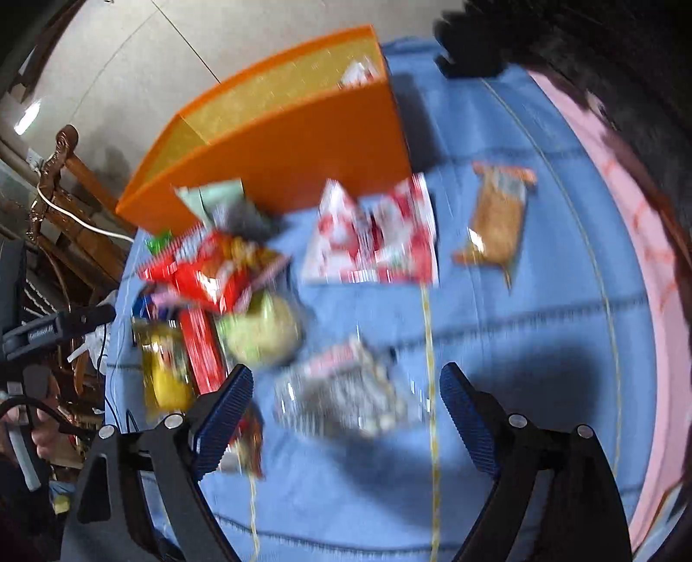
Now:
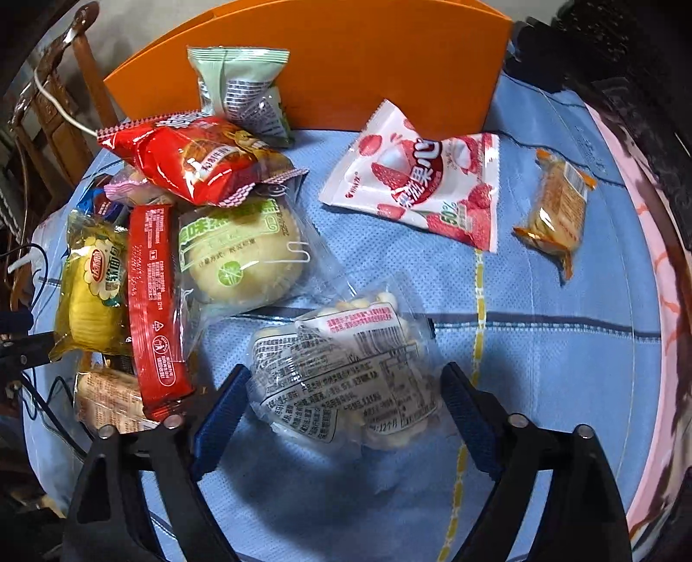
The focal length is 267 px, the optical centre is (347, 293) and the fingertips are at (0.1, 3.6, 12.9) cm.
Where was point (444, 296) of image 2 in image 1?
[399, 330]
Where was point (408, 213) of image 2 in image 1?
[365, 272]
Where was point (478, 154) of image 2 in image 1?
[408, 203]
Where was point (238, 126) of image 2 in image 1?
[232, 235]
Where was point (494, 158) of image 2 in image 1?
[425, 198]
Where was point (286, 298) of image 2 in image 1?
[295, 355]
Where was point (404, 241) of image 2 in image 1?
[367, 295]
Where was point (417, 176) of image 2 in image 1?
[363, 242]
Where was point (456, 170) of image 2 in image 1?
[392, 225]
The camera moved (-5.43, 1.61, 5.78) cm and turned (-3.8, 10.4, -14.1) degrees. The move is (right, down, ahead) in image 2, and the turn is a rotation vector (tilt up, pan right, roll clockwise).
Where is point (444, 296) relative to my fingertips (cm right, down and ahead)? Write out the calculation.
Match in image 1: (399, 330)
Lens distortion: small
Without the rotation = (399, 330) rotated by (3.8, -10.4, 14.1) degrees = (342, 317)
Parallax in x = 342 − 444 = -102 px
Pixels from centre = 342 − 347 = -5 px
Depth = (focal length × move right − pixels from centre × move ahead) / parallax = (267 × (-5.43) − (-5) × 5.78) / (-102) = (-1449.81 − (-28.9)) / (-102) = -1420.91 / (-102) = 13.9 cm
Right of the camera ≈ 5.3 cm
Down from the camera ≈ 0.2 cm
Offset = (right, down, depth) − fingertips = (5.3, 0.2, 13.9) − (0.1, 3.6, 12.9) = (5.2, -3.4, 1.0) cm
Between the fingers? no
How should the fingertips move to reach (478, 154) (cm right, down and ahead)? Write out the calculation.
Match in image 1: (408, 203)
Lens distortion: too large to triangulate
Estimated depth ≈ 13.9 cm
Right of the camera ≈ 8.4 cm
Down from the camera ≈ -9.0 cm
Offset = (right, down, depth) − fingertips = (8.4, -9.0, 13.9) − (0.1, 3.6, 12.9) = (8.3, -12.6, 1.0) cm
Between the fingers? no
